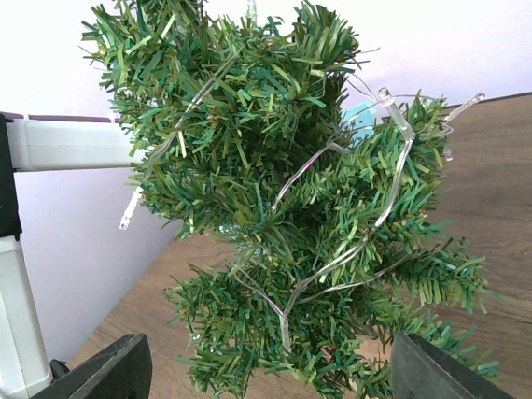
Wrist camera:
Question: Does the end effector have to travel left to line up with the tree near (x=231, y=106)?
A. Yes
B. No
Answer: A. Yes

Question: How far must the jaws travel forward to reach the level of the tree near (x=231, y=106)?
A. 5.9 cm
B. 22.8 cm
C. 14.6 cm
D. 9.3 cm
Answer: D. 9.3 cm

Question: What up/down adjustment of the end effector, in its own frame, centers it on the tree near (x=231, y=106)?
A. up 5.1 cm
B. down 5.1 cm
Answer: A. up 5.1 cm

